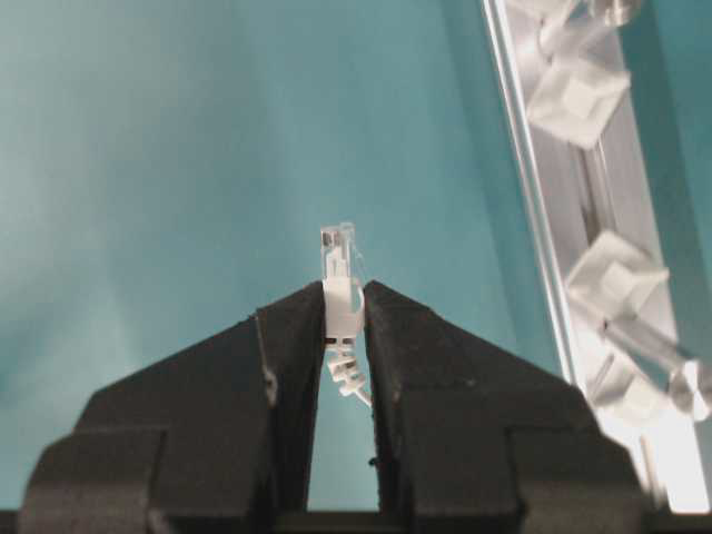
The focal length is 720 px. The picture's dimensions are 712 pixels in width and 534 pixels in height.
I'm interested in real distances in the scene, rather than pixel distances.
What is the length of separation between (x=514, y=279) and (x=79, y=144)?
148 millimetres

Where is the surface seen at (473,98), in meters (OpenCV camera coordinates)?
(0.038, -0.055, 0.224)

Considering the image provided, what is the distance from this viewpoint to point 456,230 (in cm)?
23.0

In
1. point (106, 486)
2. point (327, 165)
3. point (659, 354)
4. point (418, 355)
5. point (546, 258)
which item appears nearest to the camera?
point (106, 486)

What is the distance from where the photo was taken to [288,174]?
0.760 ft

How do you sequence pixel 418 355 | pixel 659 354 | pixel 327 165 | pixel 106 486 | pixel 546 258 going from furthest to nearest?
pixel 327 165, pixel 546 258, pixel 659 354, pixel 418 355, pixel 106 486

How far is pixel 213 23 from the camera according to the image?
0.746ft

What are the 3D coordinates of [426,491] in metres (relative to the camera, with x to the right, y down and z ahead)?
(0.007, 0.021, 0.070)

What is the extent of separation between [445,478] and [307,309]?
5.9 cm

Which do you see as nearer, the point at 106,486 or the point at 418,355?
the point at 106,486

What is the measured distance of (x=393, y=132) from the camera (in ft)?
0.746

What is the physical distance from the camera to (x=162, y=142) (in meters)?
0.234

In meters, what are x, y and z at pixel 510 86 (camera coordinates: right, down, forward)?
(0.044, -0.053, 0.199)

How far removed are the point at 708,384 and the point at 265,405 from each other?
4.28 inches

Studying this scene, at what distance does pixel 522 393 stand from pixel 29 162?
0.204m

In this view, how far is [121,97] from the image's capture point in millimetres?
233

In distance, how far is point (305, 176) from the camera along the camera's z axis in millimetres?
231

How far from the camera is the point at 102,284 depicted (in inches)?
9.50

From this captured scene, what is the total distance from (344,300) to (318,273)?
0.257 feet

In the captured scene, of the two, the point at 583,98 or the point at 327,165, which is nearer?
the point at 583,98

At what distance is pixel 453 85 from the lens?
0.734ft

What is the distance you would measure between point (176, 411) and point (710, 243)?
0.197 meters
